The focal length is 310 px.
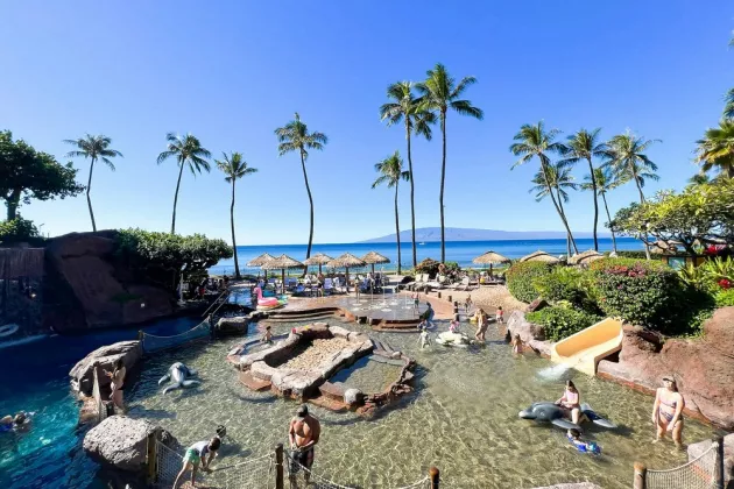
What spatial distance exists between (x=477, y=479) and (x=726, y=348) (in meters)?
7.18

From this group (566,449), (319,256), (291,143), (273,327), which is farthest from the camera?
(291,143)

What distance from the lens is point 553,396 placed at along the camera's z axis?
8.78m

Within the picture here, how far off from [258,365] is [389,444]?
561 centimetres

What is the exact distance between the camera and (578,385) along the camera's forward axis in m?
9.48

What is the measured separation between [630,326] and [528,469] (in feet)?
22.6

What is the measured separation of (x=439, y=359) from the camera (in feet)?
39.0

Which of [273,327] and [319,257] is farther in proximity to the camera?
[319,257]

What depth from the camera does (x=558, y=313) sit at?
42.7 ft

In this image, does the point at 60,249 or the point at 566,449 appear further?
the point at 60,249

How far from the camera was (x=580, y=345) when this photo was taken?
11750 mm

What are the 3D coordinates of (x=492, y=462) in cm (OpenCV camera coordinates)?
(247, 431, 619)

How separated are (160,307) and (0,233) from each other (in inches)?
409

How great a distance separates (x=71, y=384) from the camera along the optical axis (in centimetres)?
1043

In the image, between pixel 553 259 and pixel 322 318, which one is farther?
pixel 553 259

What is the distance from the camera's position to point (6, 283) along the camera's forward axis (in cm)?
1798

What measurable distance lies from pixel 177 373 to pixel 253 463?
528cm

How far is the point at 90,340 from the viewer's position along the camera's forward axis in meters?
16.0

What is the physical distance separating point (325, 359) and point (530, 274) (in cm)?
1340

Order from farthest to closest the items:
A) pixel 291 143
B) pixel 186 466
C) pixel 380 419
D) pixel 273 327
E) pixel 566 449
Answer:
pixel 291 143 → pixel 273 327 → pixel 380 419 → pixel 566 449 → pixel 186 466

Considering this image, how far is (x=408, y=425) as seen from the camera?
24.8ft

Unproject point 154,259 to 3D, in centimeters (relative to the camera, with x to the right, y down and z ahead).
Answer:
(-1341, 92, 1977)

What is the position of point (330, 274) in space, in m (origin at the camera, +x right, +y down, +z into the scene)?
(-3.64, 2.94, 31.06)
